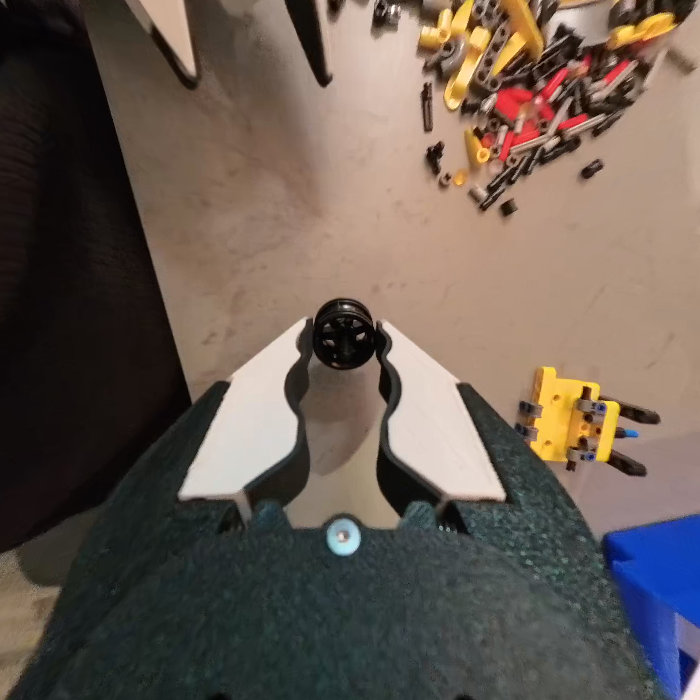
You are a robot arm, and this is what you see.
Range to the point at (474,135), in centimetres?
approximately 17.4 centimetres
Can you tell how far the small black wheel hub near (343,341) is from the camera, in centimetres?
approximately 13.6 centimetres
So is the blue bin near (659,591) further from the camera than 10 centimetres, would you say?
yep
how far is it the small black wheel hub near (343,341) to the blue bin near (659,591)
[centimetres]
approximately 23.5 centimetres
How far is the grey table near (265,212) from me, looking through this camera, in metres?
approximately 0.180 metres
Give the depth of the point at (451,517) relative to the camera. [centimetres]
approximately 6.4 centimetres
